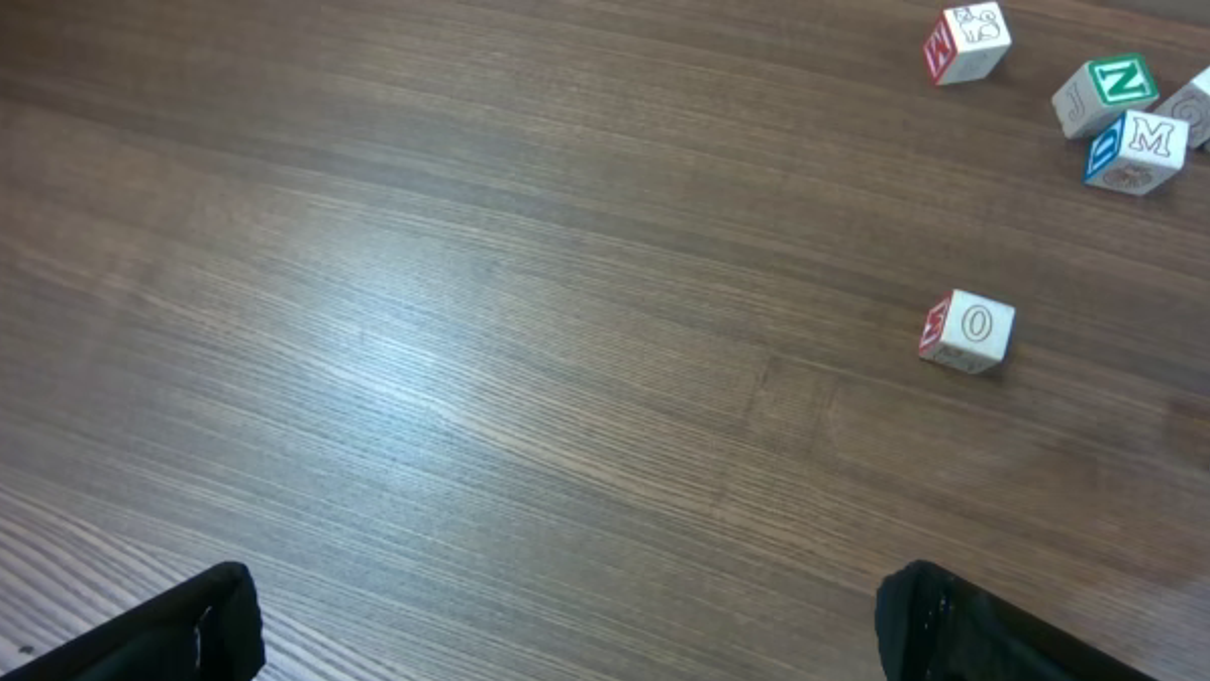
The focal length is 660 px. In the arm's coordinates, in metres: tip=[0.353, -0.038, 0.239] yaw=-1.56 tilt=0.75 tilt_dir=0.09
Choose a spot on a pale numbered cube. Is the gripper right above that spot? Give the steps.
Pale numbered cube: pixel (1138, 148)
Where the gripper would land: (615, 574)
Error right in the image ≈ 0.286 m
Error up in the image ≈ 0.223 m
Image right, in the arm's axes = (cos(yaw), sin(yaw)) = (cos(-1.56), sin(-1.56)) = (0.011, -1.000)
Image up, in the arm's axes = (-sin(yaw), cos(yaw)) = (1.000, 0.011)
Move = error right × image right + error up × image up = 0.286 × (0.011, -1.000) + 0.223 × (1.000, 0.011) = (0.226, -0.284) m
Goal = tip + move = (0.353, -0.038) + (0.226, -0.284) = (0.579, -0.322) m
Distance to move = √(0.226² + (-0.284)²) = 0.363 m
Lined up (within 0.02 m)? 0.363 ≥ 0.02, so no
